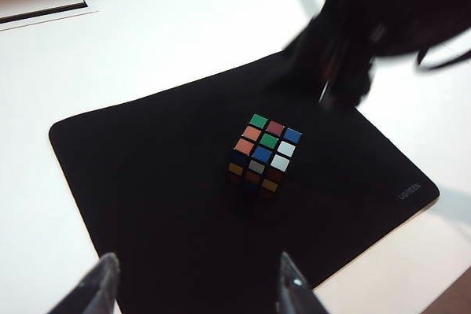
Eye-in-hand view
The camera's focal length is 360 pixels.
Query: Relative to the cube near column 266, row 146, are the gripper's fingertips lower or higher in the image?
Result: lower
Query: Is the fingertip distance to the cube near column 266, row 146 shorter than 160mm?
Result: no
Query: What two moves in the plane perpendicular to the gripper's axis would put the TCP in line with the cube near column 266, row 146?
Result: right by 41mm, down by 111mm
